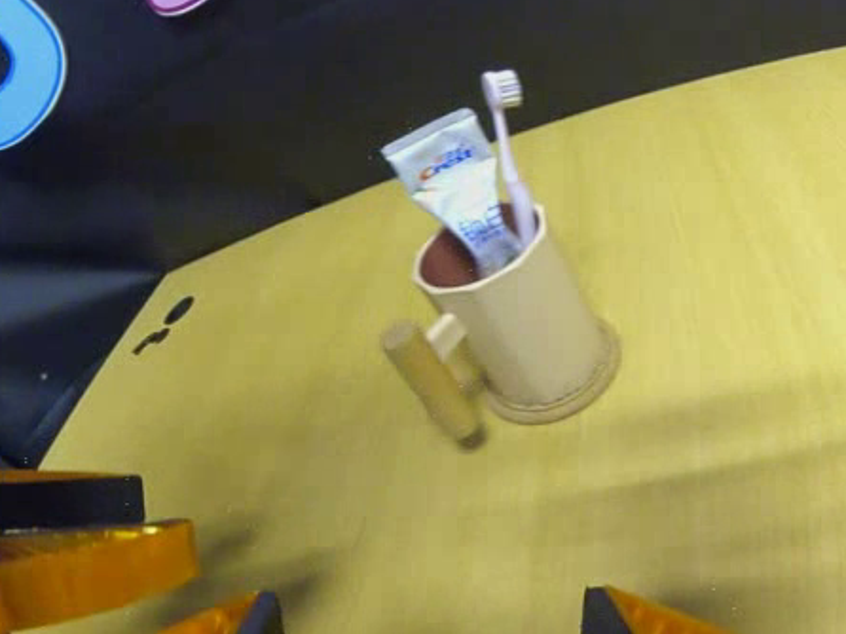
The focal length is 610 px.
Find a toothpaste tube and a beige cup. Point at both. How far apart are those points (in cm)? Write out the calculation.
Toothpaste tube: at (442, 164), depth ≈ 30.2 cm
Beige cup: at (543, 344), depth ≈ 31.3 cm
Gap across the image ≈ 11.8 cm
Depth gap = 31.3 - 30.2 = 1.1 cm
Distance = sqrt(gap across the image^2 + depth gap^2) = sqrt(11.8^2 + 1.1^2) = 11.9 cm
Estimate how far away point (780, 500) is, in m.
0.223
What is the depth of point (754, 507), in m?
0.229
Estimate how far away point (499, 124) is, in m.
0.289
